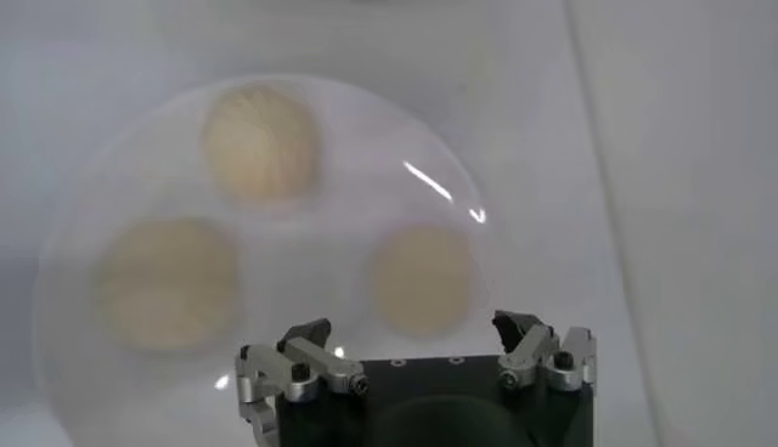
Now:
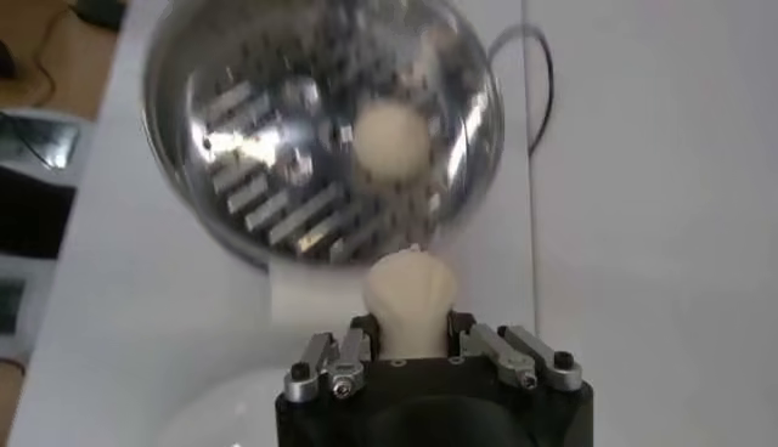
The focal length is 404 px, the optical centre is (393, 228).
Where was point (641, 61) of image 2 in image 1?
out of view
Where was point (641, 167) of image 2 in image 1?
out of view
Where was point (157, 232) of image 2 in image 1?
out of view
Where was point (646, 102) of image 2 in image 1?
out of view
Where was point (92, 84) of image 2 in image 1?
out of view
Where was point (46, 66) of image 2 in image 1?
out of view
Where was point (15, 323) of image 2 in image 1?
out of view
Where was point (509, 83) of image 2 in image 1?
out of view
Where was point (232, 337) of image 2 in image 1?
[189, 54]
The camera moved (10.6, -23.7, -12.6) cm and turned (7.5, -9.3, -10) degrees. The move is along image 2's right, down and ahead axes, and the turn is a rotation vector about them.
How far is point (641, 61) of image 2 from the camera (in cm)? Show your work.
In image 1: out of view, so can't triangulate
Estimated depth ≈ 71.6 cm
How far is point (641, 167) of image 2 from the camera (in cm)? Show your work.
In image 1: out of view, so can't triangulate
Estimated depth ≈ 68.0 cm
